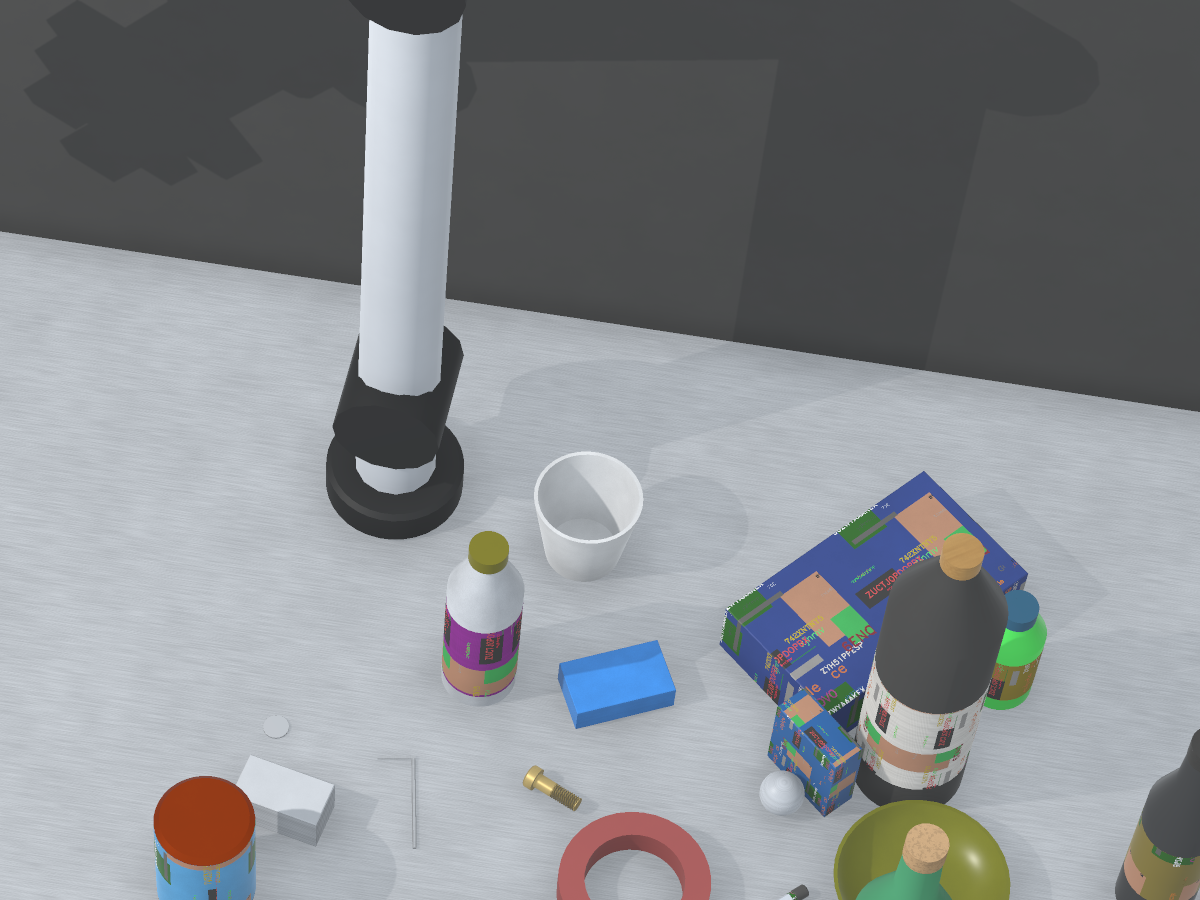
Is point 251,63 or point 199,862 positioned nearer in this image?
point 199,862

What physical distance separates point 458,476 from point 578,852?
13.46 inches

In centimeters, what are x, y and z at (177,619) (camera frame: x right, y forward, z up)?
(-33.0, 316.2, -13.2)

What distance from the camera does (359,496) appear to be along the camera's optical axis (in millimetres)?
3195

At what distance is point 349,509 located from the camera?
10.492ft

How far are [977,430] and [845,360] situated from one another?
0.409ft

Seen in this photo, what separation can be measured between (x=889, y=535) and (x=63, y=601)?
0.649 metres

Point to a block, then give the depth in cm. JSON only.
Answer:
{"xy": [287, 799], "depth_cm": 304.1}

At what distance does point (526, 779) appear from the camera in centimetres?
308.7

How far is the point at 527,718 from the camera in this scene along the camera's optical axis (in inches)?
123.38

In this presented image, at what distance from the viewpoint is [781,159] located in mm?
3138

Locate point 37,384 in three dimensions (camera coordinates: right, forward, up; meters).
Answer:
(-0.455, 3.276, 0.053)

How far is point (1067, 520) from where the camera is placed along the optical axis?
3269 millimetres

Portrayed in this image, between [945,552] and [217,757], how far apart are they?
605 millimetres

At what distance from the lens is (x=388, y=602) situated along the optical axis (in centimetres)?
318.4

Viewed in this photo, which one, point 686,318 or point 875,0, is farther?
point 686,318

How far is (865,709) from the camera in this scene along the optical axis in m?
3.052

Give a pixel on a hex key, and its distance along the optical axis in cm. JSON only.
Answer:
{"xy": [413, 791], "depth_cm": 308.8}

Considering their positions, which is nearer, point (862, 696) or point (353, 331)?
point (862, 696)
